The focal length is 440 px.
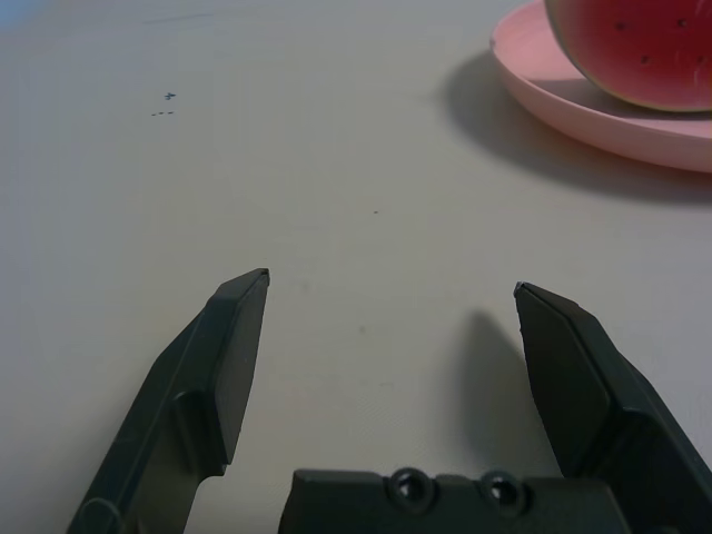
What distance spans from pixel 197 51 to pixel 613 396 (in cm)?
36.6

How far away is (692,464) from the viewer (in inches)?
2.70

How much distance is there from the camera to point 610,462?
8.3cm

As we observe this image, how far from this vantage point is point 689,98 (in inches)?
7.29

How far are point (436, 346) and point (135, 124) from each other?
0.24 metres

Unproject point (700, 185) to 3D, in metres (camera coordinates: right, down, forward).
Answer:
(0.129, -0.032, 0.163)

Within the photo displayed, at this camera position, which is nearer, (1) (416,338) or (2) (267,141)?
(1) (416,338)

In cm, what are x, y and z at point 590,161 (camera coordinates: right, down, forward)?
(9.8, -4.5, 18.2)

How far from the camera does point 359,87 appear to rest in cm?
25.9

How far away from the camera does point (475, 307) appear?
136 mm

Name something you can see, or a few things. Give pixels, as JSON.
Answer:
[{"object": "pink plate", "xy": [577, 100]}]

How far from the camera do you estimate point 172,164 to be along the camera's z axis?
227 millimetres

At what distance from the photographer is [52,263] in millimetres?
182

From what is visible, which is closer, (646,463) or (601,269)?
(646,463)

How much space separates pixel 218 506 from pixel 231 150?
17.5 cm

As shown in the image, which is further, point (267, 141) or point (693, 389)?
point (267, 141)

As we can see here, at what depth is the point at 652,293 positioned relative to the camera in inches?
5.18

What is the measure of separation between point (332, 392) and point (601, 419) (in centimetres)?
6.7
